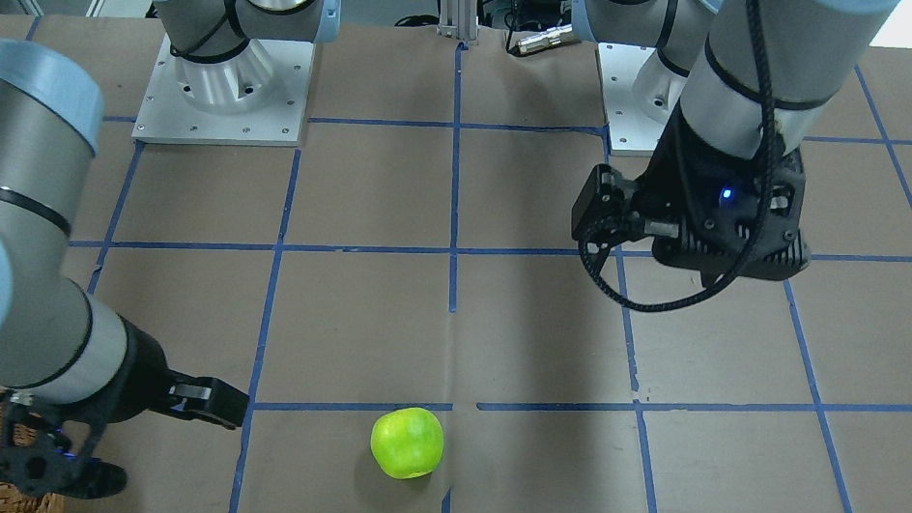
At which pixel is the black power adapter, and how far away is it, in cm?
(541, 2), 221.5 cm
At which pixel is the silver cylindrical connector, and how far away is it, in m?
(553, 37), 1.173 m
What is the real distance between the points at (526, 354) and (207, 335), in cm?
42.1
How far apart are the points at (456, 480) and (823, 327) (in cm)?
54.9
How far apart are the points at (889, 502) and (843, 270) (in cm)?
33.6
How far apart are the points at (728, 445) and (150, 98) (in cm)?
102.1
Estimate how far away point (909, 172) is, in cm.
109.0
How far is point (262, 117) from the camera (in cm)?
106.5
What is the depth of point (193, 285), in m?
0.92
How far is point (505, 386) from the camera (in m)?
0.87
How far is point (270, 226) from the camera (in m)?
0.98
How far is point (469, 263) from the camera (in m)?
0.96
